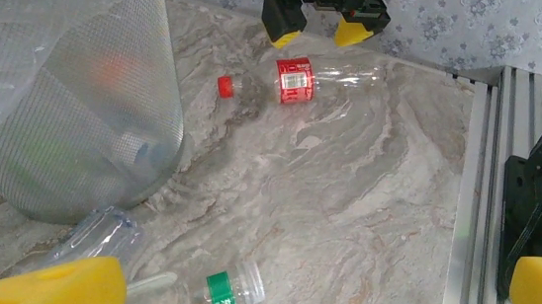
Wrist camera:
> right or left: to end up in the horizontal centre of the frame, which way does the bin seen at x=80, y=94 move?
Right.
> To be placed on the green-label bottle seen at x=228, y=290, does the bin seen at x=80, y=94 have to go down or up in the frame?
Down.
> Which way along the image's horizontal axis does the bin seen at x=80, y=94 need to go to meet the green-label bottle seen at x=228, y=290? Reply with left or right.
Right.
